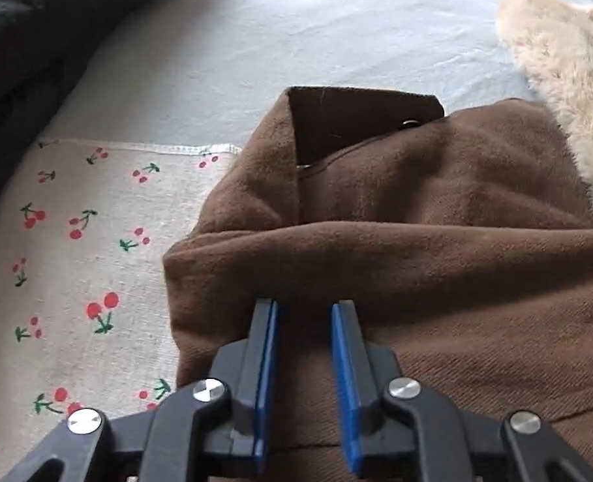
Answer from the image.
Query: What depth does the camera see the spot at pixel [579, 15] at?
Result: 0.179 m, roughly.
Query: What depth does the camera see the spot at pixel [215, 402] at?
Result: 0.074 m, roughly.
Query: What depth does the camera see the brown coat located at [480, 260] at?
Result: 0.107 m, roughly.
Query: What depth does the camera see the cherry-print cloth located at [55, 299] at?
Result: 0.129 m, roughly.
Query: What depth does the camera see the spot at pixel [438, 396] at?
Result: 0.074 m, roughly.
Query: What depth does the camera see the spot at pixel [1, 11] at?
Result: 0.126 m, roughly.
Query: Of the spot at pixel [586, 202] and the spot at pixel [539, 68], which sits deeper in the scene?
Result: The farther one is the spot at pixel [539, 68].
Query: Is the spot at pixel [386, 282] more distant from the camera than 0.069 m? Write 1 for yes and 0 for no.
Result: 1
